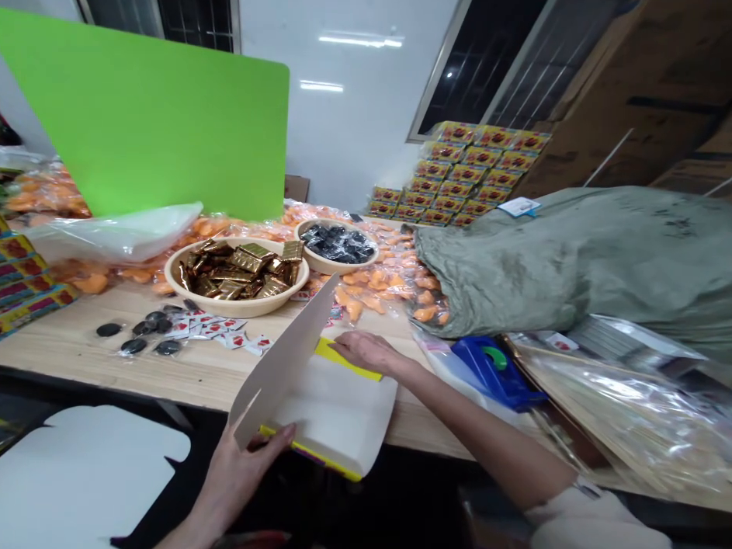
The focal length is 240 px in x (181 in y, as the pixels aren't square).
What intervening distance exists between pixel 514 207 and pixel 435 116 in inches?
57.50

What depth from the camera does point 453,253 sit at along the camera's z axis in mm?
878

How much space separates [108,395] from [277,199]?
884mm

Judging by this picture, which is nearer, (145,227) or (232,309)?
(232,309)

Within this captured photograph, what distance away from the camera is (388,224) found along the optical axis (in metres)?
1.179

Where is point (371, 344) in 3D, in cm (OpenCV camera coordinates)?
(0.5, 14.0, 37.5)

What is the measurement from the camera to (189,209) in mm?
587

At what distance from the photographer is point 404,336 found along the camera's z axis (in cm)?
56.1

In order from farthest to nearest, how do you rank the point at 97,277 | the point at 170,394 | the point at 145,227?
the point at 145,227
the point at 97,277
the point at 170,394

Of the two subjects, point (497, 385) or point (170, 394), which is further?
point (497, 385)

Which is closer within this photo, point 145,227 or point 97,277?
point 97,277

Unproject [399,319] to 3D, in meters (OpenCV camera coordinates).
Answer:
(0.074, 0.141, 0.602)

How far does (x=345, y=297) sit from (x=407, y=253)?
424mm

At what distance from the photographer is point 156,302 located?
448mm

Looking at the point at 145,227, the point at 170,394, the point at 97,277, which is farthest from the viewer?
the point at 145,227

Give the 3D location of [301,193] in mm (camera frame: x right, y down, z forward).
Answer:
(-539, -896, 1954)

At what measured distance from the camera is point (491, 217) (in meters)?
0.989

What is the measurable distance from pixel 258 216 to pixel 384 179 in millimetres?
1449

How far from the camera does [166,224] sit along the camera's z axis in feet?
1.755

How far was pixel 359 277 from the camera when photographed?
0.650 m

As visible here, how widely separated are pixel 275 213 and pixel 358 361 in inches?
28.70

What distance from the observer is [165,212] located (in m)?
0.567

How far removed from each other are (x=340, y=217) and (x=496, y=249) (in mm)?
521
